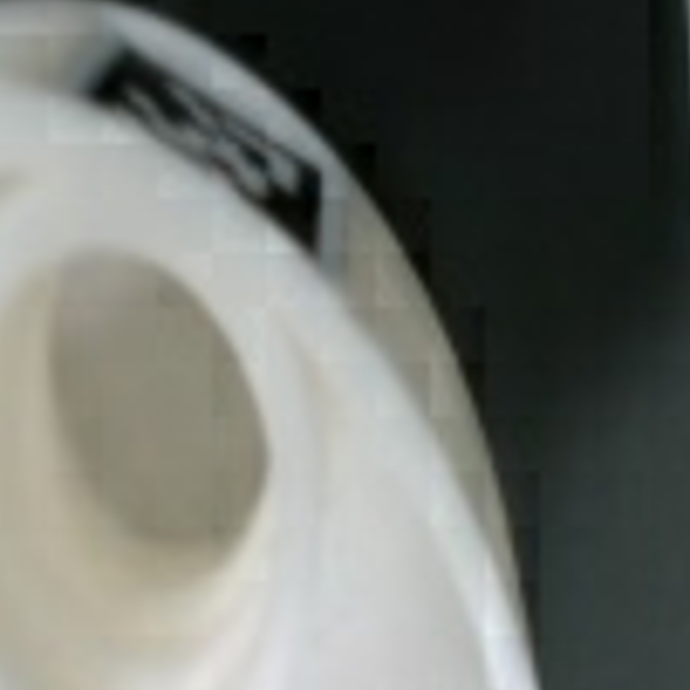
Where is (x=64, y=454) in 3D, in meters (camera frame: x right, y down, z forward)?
(-0.029, 0.006, 0.115)

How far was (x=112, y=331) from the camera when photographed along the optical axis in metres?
0.116

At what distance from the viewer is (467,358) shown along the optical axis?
0.392ft

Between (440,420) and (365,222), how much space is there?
15mm

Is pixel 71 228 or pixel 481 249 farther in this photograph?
pixel 481 249

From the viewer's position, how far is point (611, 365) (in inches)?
4.71

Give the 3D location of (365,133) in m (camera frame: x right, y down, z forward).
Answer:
(0.002, -0.013, 0.115)

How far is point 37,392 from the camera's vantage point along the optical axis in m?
0.112

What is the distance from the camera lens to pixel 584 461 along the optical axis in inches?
4.78

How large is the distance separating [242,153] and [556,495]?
4.5 centimetres

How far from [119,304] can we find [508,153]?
1.66 inches

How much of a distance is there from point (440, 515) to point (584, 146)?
38mm

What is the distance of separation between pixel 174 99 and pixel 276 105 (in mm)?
15

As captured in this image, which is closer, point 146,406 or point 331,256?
point 331,256

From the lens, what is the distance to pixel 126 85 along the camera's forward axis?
0.097 metres

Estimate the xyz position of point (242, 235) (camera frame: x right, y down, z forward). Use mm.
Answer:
(-8, -5, 86)

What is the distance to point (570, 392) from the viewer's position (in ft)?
0.394

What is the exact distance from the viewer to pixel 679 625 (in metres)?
0.125

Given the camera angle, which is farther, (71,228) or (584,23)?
(584,23)

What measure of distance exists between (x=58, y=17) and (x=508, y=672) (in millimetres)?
56

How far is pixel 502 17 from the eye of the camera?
4.46 inches
